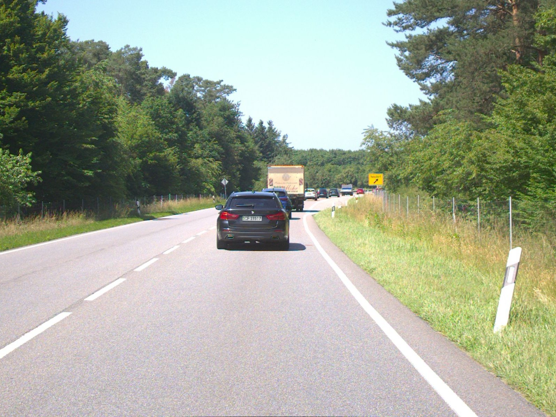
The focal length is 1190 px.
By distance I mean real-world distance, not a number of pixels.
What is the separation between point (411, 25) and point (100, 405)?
6676 centimetres

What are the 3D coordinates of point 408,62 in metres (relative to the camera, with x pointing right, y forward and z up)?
(7.02, 64.03, 7.80)

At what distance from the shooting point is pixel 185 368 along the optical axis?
10.2 m

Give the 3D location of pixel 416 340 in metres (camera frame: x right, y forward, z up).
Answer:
(1.41, 12.10, -1.33)

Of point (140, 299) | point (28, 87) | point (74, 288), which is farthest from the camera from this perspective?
point (28, 87)

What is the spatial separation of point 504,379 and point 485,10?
50.1 metres

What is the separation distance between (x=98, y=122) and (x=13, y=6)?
1203cm

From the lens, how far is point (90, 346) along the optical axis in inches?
451

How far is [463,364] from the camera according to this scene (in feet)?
34.5

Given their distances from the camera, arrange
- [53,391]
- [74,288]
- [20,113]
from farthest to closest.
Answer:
[20,113]
[74,288]
[53,391]

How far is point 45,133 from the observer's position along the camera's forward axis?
59.3m

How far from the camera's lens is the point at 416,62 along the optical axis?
63.9 meters

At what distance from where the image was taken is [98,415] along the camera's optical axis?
801 cm

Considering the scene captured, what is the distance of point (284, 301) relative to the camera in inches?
642

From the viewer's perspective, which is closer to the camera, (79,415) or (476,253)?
(79,415)

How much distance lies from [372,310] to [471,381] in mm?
5512

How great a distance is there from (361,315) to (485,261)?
8.12m

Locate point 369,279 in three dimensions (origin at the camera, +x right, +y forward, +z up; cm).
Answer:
(156, 2023, -119)

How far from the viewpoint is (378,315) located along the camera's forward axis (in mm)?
14419

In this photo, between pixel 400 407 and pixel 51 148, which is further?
pixel 51 148

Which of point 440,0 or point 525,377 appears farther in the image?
point 440,0

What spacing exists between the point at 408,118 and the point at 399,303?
43910mm

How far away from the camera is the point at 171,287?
18304mm
